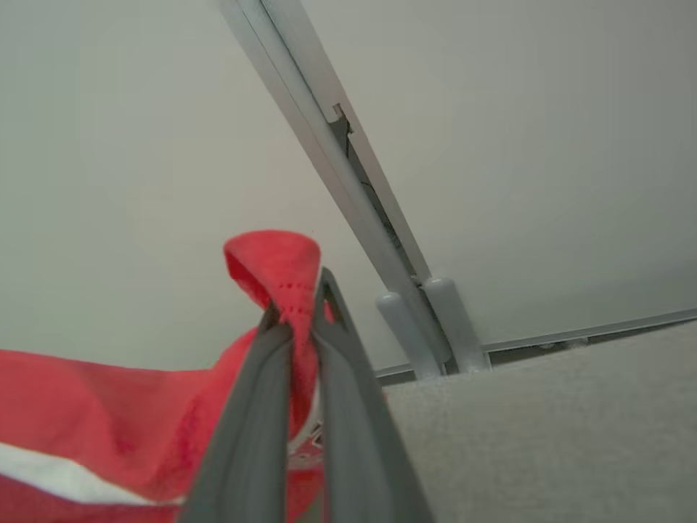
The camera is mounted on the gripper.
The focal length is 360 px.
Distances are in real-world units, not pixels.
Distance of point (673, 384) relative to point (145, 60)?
Around 44.0 centimetres
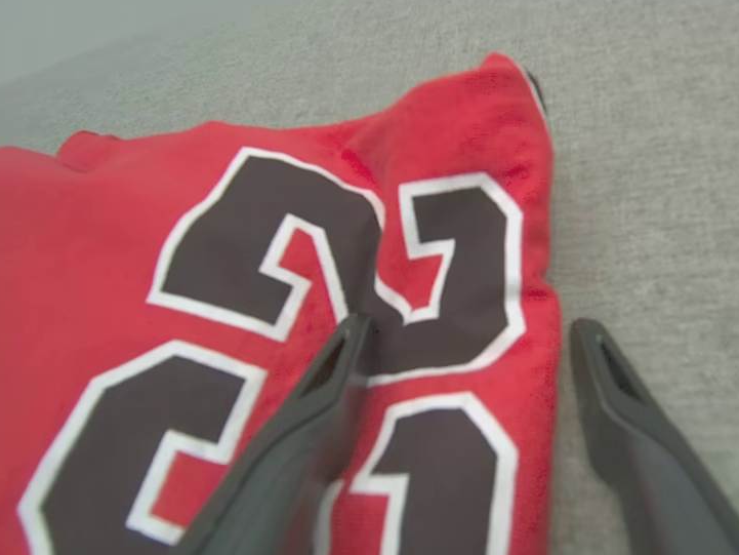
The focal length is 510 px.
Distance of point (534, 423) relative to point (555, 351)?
Around 1.4 centimetres
